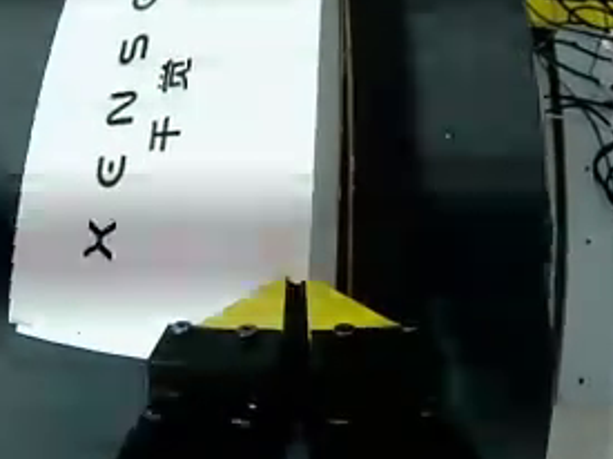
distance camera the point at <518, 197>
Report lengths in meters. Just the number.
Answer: 0.20
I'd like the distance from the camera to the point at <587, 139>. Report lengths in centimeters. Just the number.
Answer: 82
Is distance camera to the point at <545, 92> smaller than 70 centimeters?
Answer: no
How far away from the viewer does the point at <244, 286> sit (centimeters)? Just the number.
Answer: 15
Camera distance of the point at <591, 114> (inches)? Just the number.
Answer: 32
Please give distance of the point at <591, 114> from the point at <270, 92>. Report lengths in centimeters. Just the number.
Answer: 91
